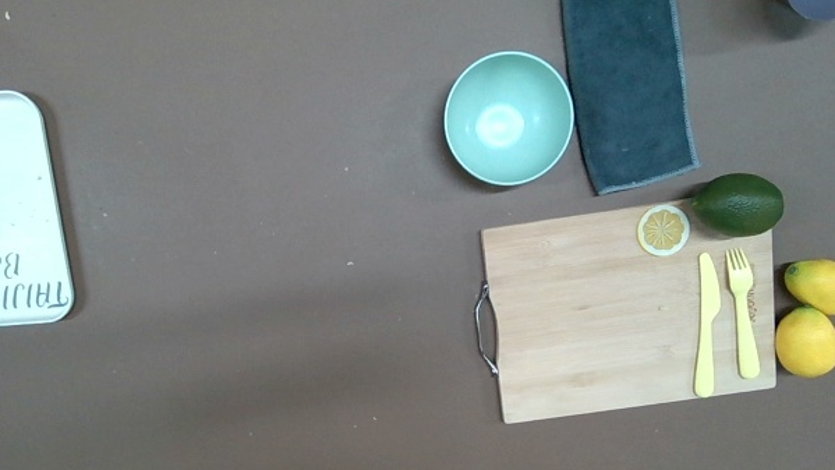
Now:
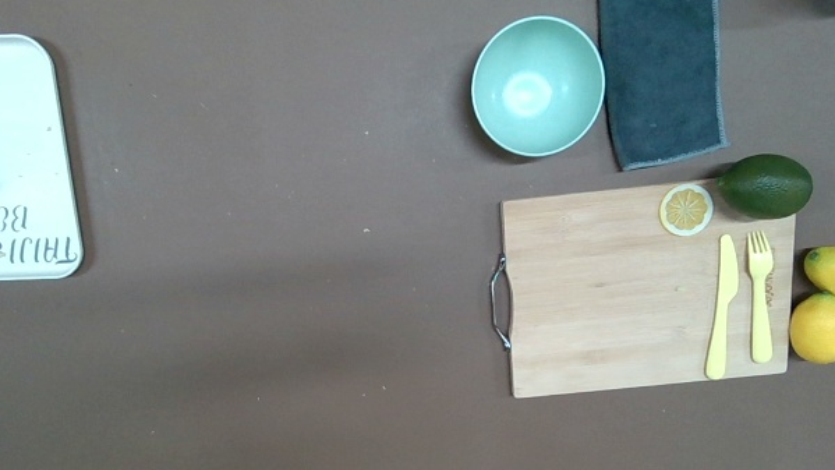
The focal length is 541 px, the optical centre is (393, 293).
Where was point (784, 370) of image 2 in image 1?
[773, 385]
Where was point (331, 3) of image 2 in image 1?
[306, 47]
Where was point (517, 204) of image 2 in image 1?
[497, 231]
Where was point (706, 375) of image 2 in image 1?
[695, 393]
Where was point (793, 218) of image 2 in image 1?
[769, 234]
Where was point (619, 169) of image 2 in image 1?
[595, 193]
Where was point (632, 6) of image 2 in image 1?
[596, 37]
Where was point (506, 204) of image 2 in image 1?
[486, 232]
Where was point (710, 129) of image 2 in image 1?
[681, 151]
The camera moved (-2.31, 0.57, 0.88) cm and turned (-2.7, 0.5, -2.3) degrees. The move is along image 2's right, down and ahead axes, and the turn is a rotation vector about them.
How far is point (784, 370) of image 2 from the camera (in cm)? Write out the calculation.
Match in image 1: (773, 385)
Lens distortion: small
Corrected for the turn = (773, 385) rotated by (2.7, -0.5, 2.3) degrees = (760, 373)
Disparity in x = 760 − 784 = -24 px
Pixels from centre = 760 − 393 = 367 px
Depth = (focal length × move right − pixels from centre × move ahead) / disparity = (541 × (-2.31) − 367 × 0.88) / (-24) = (-1249.71 − 322.96) / (-24) = -1572.67 / (-24) = 65.5 cm
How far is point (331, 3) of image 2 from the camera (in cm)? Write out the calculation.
Match in image 1: (306, 47)
Lens distortion: small
Corrected for the turn = (306, 47) rotated by (2.7, -0.5, 2.3) degrees = (310, 12)
Disparity in x = 310 − 331 = -21 px
Pixels from centre = 310 − 393 = -83 px
Depth = (focal length × move right − pixels from centre × move ahead) / disparity = (541 × (-2.31) − (-83) × 0.88) / (-21) = (-1249.71 − (-73.04)) / (-21) = -1176.67 / (-21) = 56.0 cm
